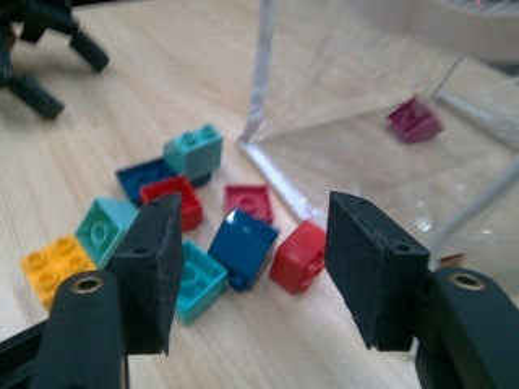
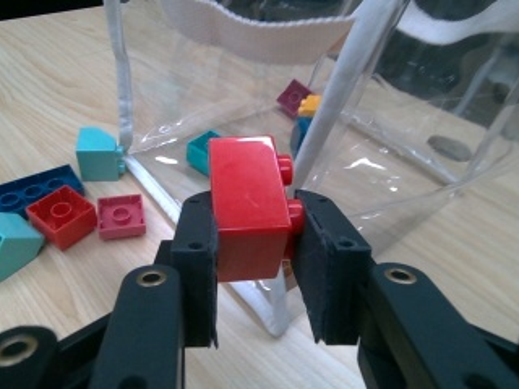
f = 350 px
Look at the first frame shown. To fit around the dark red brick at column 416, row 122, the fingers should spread 38 millimetres.
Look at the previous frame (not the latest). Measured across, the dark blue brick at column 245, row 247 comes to 34 millimetres.
